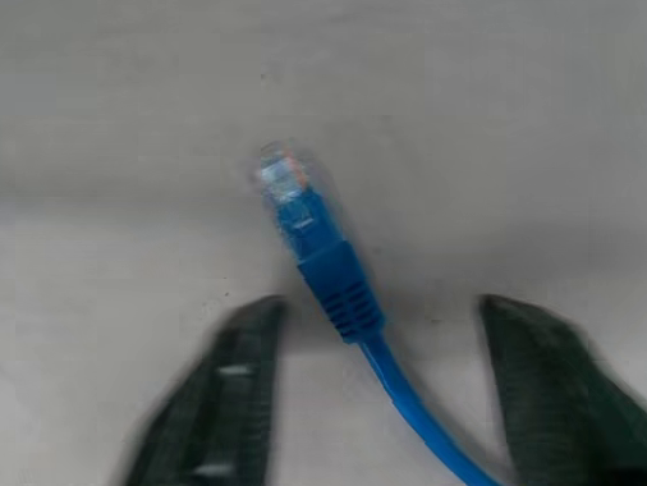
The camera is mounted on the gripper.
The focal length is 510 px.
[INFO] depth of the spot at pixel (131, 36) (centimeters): 9.3
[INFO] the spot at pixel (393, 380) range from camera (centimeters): 10.3
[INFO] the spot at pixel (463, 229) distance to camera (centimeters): 10.2
